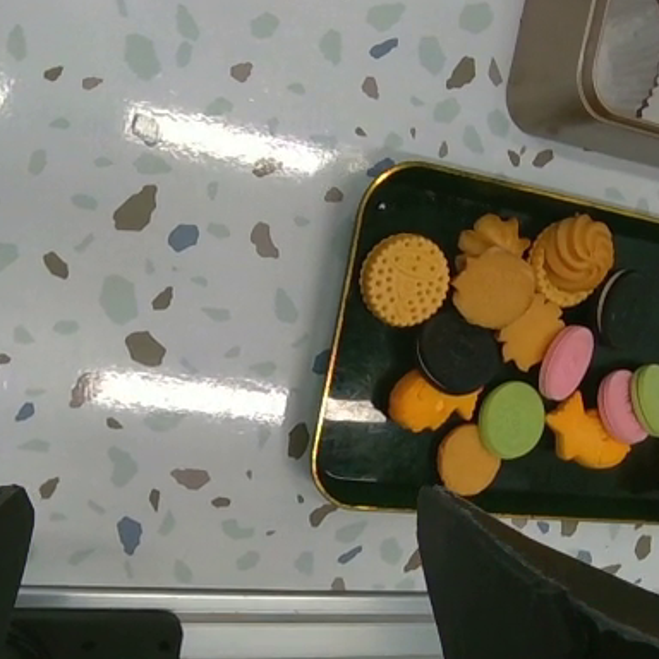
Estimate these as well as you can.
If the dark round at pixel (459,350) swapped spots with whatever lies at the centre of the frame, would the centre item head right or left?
Right.
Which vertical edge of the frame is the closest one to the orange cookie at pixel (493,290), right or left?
Right.
